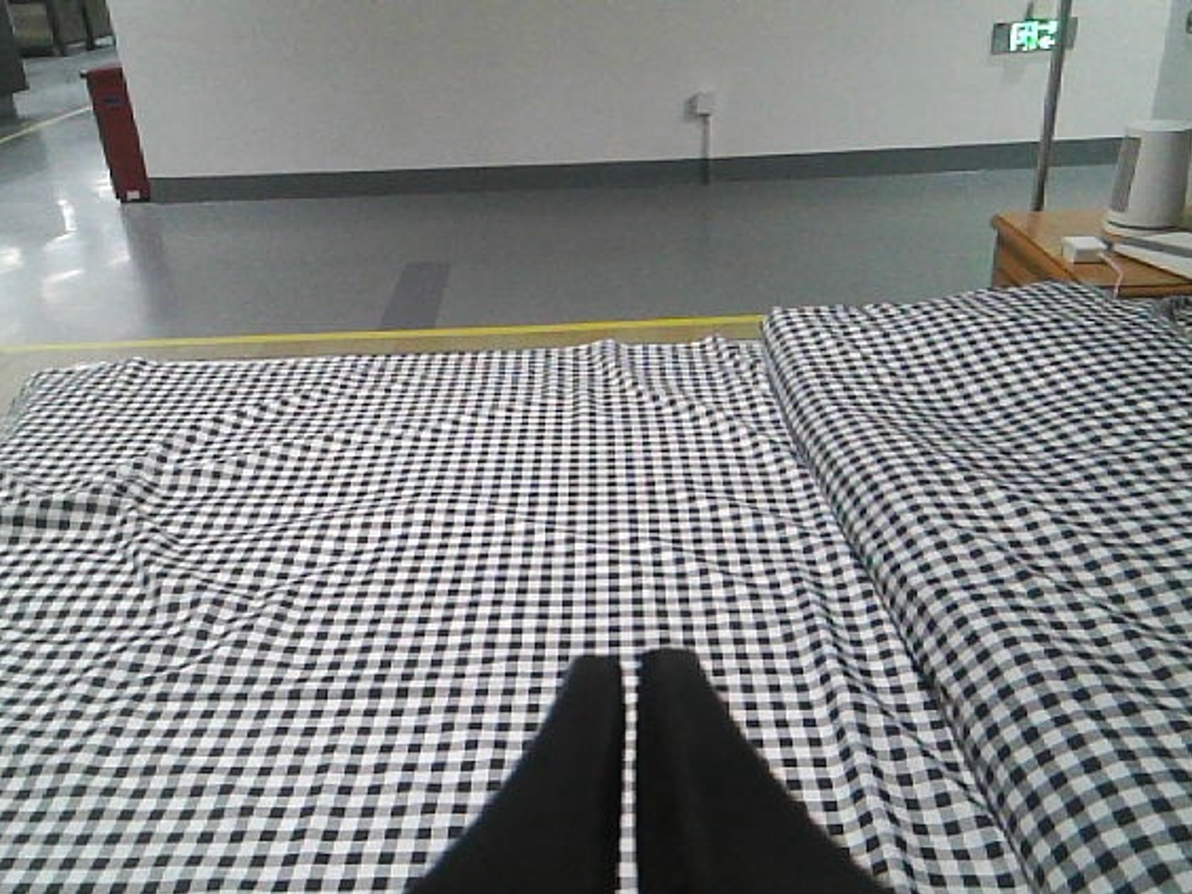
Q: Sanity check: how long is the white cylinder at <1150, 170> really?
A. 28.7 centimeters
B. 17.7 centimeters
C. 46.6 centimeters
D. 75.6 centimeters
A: B. 17.7 centimeters
